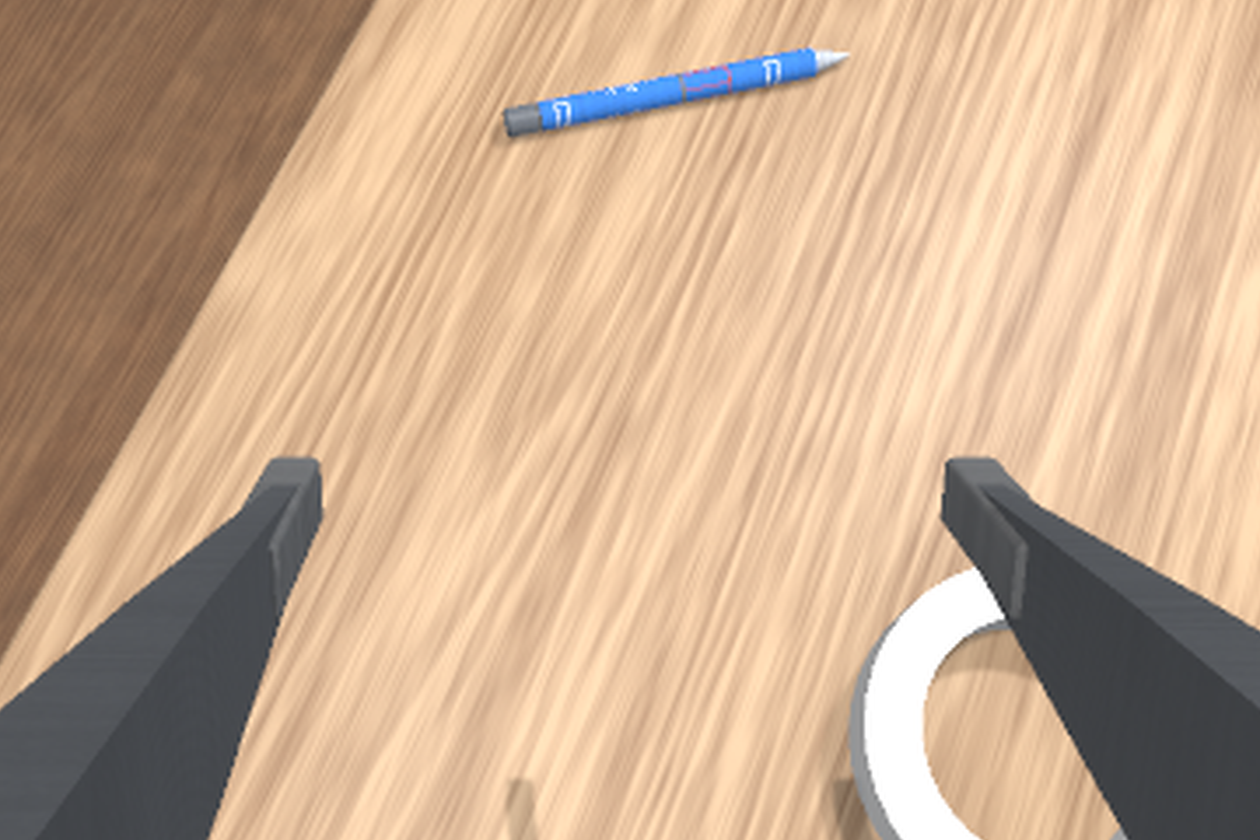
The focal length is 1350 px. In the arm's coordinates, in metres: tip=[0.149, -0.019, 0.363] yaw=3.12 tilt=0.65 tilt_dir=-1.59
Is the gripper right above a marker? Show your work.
Marker: pixel (666, 92)
Spot straight below the gripper: (582, 738)
Error right in the image ≈ 0.033 m
Error up in the image ≈ 0.237 m
Image right, in the arm's axes = (cos(yaw), sin(yaw)) = (cos(3.12), sin(3.12)) = (-1.000, 0.022)
Image up, in the arm's axes = (-sin(yaw), cos(yaw)) = (-0.022, -1.000)
Move = error right × image right + error up × image up = 0.033 × (-1.000, 0.022) + 0.237 × (-0.022, -1.000) = (-0.038, -0.236) m
Target = tip + move = (0.149, -0.019) + (-0.038, -0.236) = (0.111, -0.255) m
Distance to move = √((-0.038)² + (-0.236)²) = 0.239 m
Lined up (within 0.02 m)? 0.239 ≥ 0.02, so no
